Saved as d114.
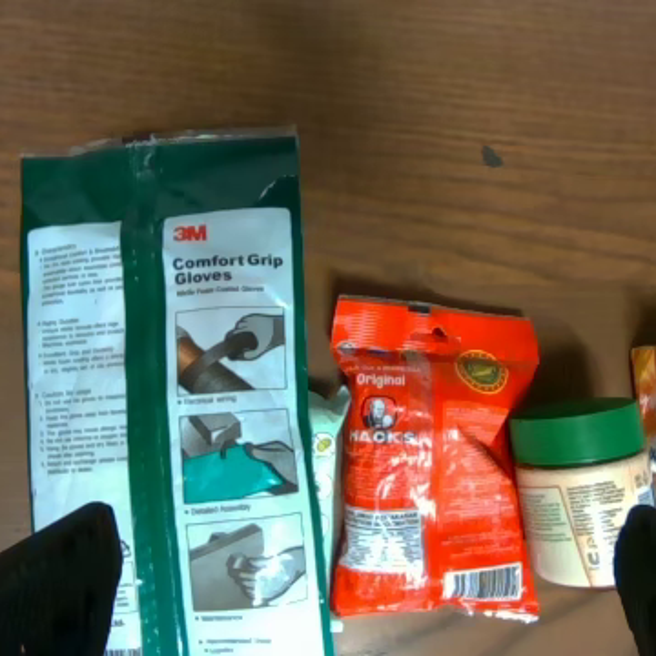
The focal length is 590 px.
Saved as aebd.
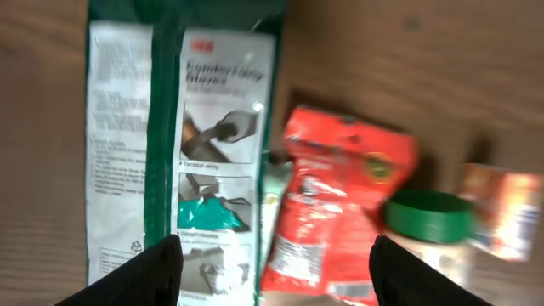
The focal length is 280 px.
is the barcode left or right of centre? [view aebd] Right.
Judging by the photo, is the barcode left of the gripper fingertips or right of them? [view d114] Right.
